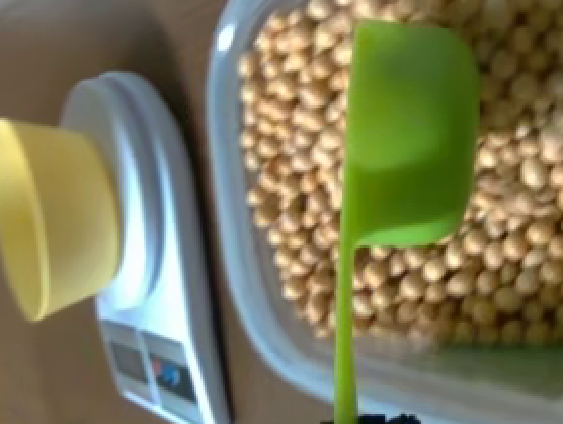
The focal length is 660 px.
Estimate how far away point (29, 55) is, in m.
0.604
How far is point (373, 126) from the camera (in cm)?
11.6
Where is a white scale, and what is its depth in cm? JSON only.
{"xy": [154, 301], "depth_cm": 39.2}
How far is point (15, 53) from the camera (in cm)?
64.1
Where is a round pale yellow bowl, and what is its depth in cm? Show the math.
Position in the image: (55, 220)
Edges: (42, 127), (68, 305)
Apparent size = sqrt((68 - 42)^2 + (305 - 127)^2) = 180 px
Real size: about 10.0 cm
Distance = focal length * real size / apparent size = 660 * 10.0 / 180 = 36.7 cm
